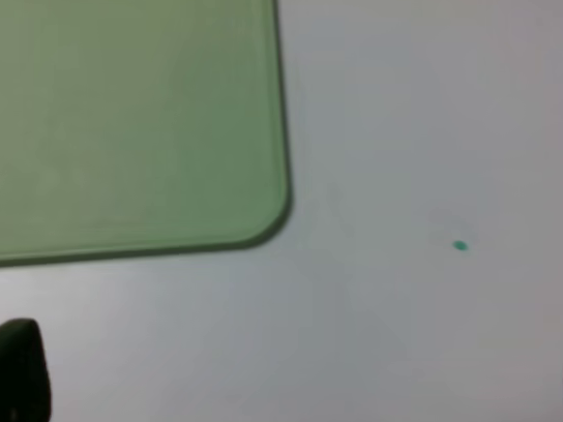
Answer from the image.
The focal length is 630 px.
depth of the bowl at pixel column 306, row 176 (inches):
not found
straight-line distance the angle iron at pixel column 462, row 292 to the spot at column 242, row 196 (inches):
no angle iron in this image
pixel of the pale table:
column 412, row 107
